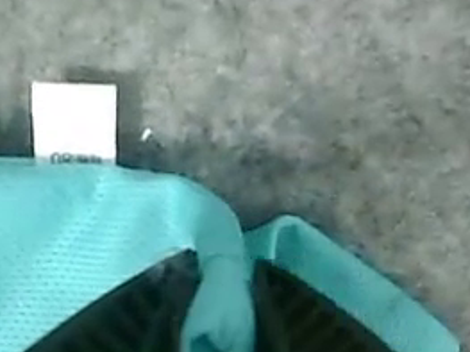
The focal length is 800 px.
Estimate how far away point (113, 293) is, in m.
0.117
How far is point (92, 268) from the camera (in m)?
0.133
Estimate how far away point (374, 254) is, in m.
0.150
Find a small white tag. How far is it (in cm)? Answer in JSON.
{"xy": [74, 124], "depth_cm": 13.5}
